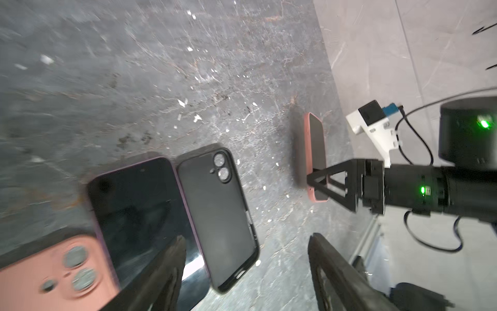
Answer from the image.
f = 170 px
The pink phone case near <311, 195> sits 230 mm from the gripper's fingertips.
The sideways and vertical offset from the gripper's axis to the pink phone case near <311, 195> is 109 mm right and 112 mm down.
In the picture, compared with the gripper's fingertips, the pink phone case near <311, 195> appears higher.
